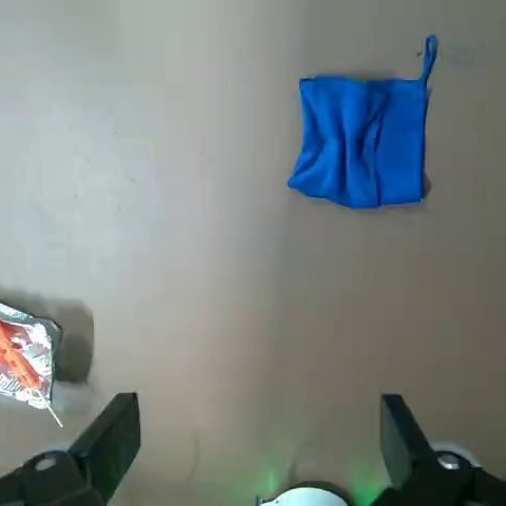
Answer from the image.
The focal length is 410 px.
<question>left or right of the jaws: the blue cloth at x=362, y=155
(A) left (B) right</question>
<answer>(B) right</answer>
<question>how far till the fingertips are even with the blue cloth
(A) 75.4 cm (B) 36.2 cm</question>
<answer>(B) 36.2 cm</answer>
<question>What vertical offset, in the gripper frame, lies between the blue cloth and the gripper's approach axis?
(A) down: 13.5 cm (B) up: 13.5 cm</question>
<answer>(B) up: 13.5 cm</answer>
